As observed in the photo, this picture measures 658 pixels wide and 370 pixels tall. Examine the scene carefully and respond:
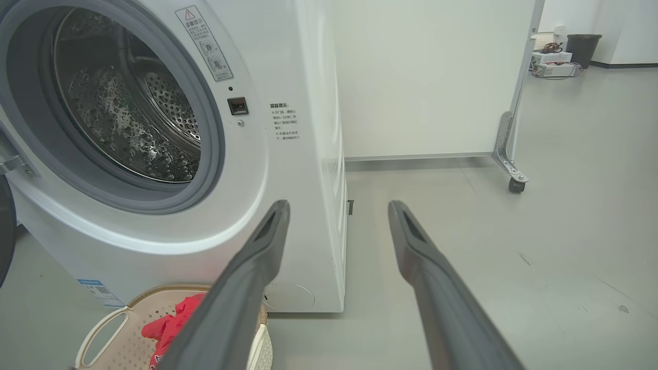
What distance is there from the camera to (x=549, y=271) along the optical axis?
57.4 centimetres

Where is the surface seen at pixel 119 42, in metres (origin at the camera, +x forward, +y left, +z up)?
(0.550, 0.479, 0.372)

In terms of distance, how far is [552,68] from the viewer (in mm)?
2081

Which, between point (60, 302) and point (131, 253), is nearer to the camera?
point (131, 253)

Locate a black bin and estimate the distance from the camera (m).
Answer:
(583, 48), 2.071 m

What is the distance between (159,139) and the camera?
637 mm

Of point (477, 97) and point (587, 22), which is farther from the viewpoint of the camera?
point (587, 22)

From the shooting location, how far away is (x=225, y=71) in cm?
28.1

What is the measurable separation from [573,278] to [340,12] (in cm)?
92.3

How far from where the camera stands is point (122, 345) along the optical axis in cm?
42.3

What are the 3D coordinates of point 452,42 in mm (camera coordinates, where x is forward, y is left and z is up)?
(742, -373, 491)

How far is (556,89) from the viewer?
179.2 centimetres

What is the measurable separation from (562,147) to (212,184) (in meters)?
1.39

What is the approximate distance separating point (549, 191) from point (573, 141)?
52.2cm

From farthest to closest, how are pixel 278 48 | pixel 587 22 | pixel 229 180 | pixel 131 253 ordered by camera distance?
pixel 587 22, pixel 131 253, pixel 229 180, pixel 278 48

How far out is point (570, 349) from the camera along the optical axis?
1.423 feet

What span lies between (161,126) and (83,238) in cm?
35.6

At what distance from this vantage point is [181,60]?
276 mm
